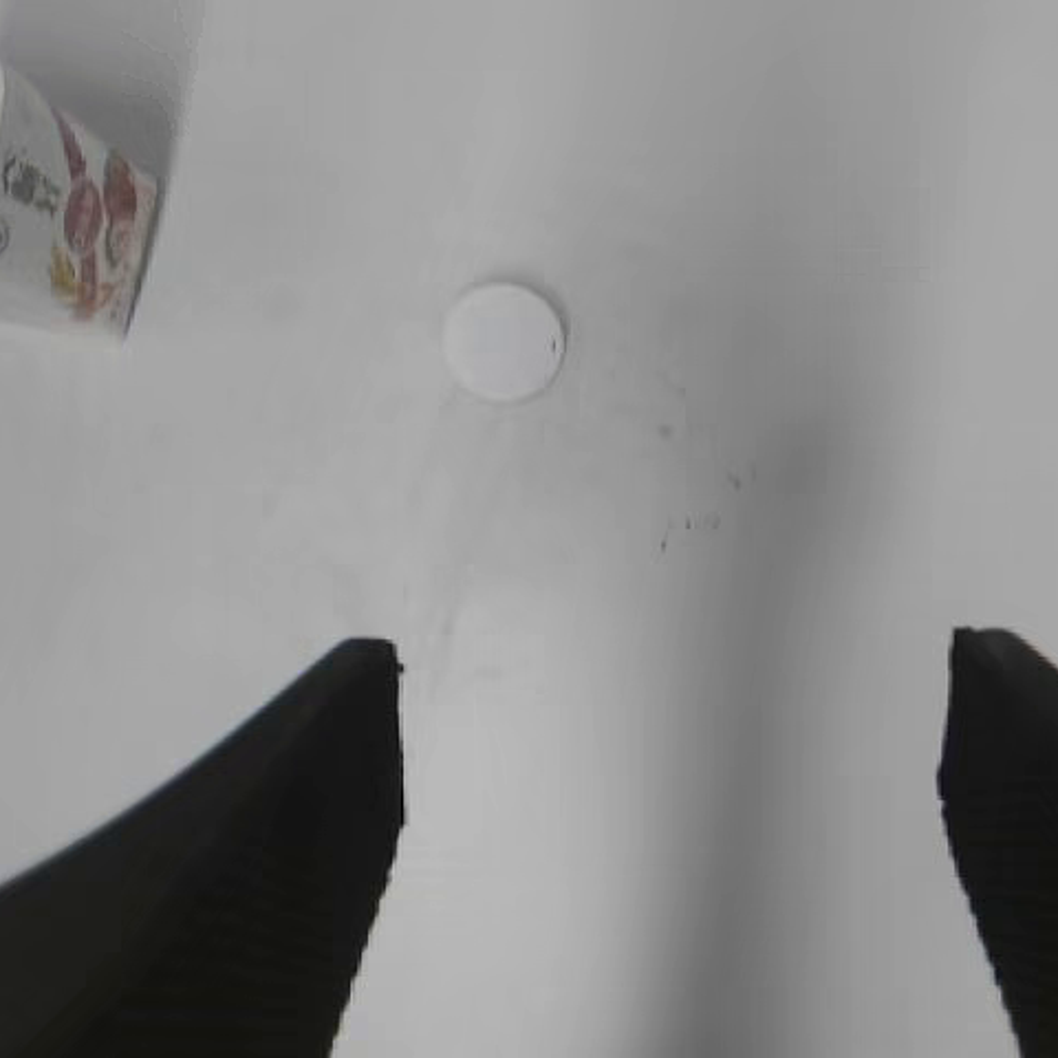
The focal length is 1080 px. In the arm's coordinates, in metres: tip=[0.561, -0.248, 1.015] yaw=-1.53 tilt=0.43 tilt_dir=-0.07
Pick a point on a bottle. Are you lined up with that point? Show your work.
Bottle: at (58, 221)
Going straight down, the gripper lands at: (629, 569)
Error right in the picture ≈ -0.147 m
Error up in the picture ≈ 0.095 m
Picture right, in the arm's axes = (cos(yaw), sin(yaw)) = (cos(-1.53), sin(-1.53)) = (0.041, -0.999)
Picture up, in the arm's axes = (-sin(yaw), cos(yaw)) = (0.999, 0.041)
Move = error right * picture right + error up * picture up = -0.147 * (0.041, -0.999) + 0.095 * (0.999, 0.041) = (0.089, 0.151) m
New position = tip + move = (0.561, -0.248) + (0.089, 0.151) = (0.650, -0.097) m
Length of the move = sqrt(0.089^2 + 0.151^2) = 0.175 m
Lined up (within 0.02 m)? 0.175 >= 0.02, so no
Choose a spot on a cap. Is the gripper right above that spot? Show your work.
Cap: at (505, 342)
Going straight down, the gripper lands at: (629, 569)
Error right in the picture ≈ -0.040 m
Error up in the picture ≈ 0.075 m
Picture right, in the arm's axes = (cos(yaw), sin(yaw)) = (cos(-1.53), sin(-1.53)) = (0.041, -0.999)
Picture up, in the arm's axes = (-sin(yaw), cos(yaw)) = (0.999, 0.041)
Move = error right * picture right + error up * picture up = -0.040 * (0.041, -0.999) + 0.075 * (0.999, 0.041) = (0.073, 0.043) m
New position = tip + move = (0.561, -0.248) + (0.073, 0.043) = (0.634, -0.205) m
Length of the move = sqrt(0.073^2 + 0.043^2) = 0.085 m
Lined up (within 0.02 m)? 0.085 >= 0.02, so no
